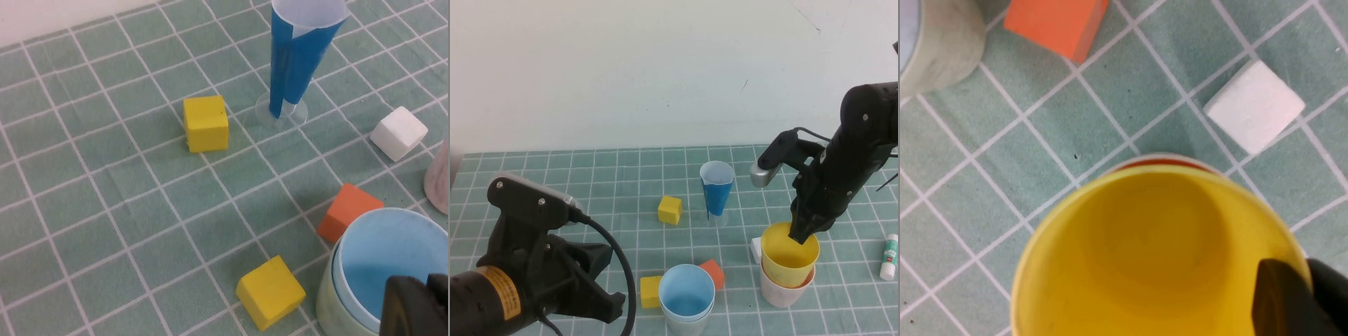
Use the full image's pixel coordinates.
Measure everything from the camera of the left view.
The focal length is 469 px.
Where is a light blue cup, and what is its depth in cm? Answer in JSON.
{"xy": [396, 260], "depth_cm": 31.8}
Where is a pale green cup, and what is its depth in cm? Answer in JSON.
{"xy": [334, 309], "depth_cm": 31.7}
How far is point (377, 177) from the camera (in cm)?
46.0
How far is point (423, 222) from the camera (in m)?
0.293
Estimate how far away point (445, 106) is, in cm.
52.2
